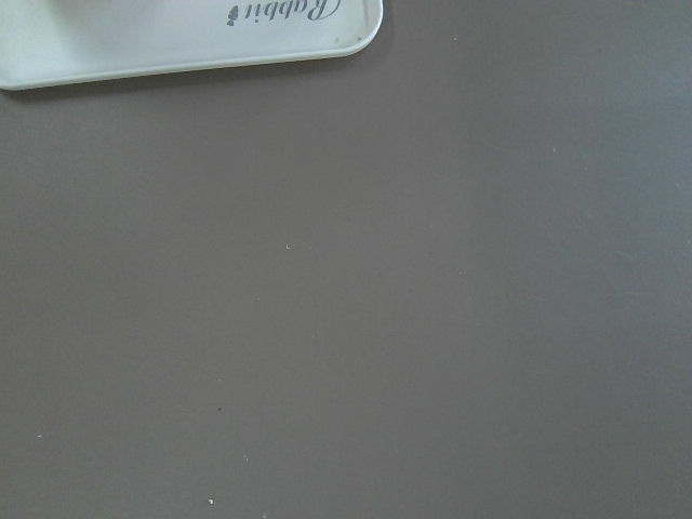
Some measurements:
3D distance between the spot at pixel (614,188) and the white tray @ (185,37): 13.4 inches.
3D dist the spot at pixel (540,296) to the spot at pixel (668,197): 4.9 inches.
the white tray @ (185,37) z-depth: 14.9 inches.
